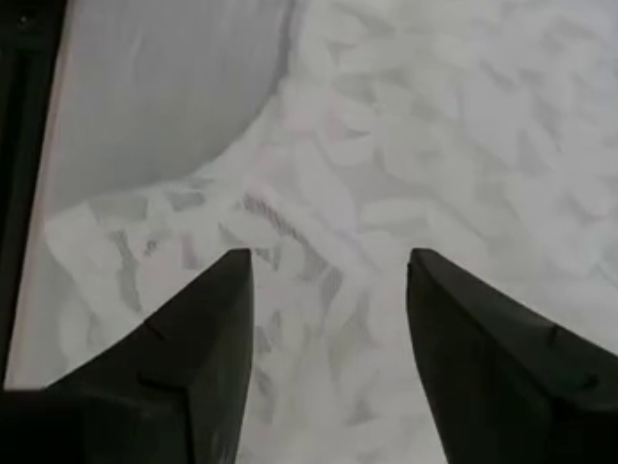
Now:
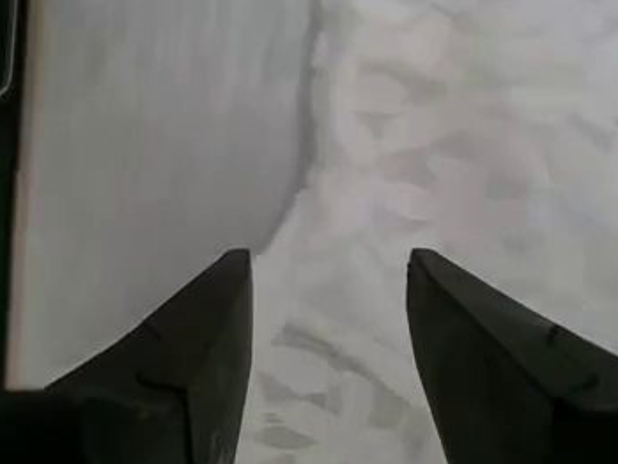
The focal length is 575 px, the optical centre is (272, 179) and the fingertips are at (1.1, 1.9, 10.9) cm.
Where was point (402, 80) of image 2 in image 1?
[362, 20]
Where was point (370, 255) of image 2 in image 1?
[319, 151]
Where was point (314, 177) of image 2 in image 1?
[283, 86]
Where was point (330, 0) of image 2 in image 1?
out of view
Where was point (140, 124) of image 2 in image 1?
[157, 30]
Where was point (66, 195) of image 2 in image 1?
[93, 80]
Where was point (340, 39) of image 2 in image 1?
out of view
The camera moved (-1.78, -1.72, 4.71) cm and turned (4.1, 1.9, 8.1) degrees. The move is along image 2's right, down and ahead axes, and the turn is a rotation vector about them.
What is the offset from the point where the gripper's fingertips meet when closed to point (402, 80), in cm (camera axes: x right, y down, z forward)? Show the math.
In image 1: (362, 20)
Lens distortion: small
Without the rotation = (362, 20) rotated by (-4.1, -1.9, -8.1) degrees = (321, 54)
Disparity in x = 321 - 402 = -81 px
Pixels from centre = 321 - 272 = 49 px
Depth = (focal length × move right - pixels from centre × move ahead) / disparity = (575 × (-1.78) - 49 × 4.71) / (-81) = (-1023.5 - 230.79) / (-81) = -1254.29 / (-81) = 15.5 cm
Right of the camera = (x - centre x) × depth / focal length = (402 - 272) × 15.5 / 575 = 3.5 cm
Down from the camera = (y - centre y) × depth / focal length = (80 - 179) × 15.5 / 575 = -2.7 cm
From the fingertips = (right, down, depth) - fingertips = (3.5, -2.7, 15.5) - (1.1, 1.9, 10.9) = (2.4, -4.6, 4.6) cm
Would the fingertips close on that exact spot? no
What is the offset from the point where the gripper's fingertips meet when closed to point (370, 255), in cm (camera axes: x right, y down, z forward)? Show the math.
In image 1: (319, 151)
Lens distortion: small
Without the rotation = (319, 151) rotated by (-4.1, -1.9, -8.1) degrees = (298, 187)
Disparity in x = 298 - 370 = -72 px
Pixels from centre = 298 - 272 = 26 px
Depth = (focal length × move right - pixels from centre × move ahead) / disparity = (575 × (-1.78) - 26 × 4.71) / (-72) = (-1023.5 - 122.46) / (-72) = -1145.96 / (-72) = 15.9 cm
Right of the camera = (x - centre x) × depth / focal length = (370 - 272) × 15.9 / 575 = 2.7 cm
Down from the camera = (y - centre y) × depth / focal length = (255 - 179) × 15.9 / 575 = 2.1 cm
From the fingertips = (right, down, depth) - fingertips = (2.7, 2.1, 15.9) - (1.1, 1.9, 10.9) = (1.6, 0.2, 5.0) cm
Would the fingertips close on that exact spot? no
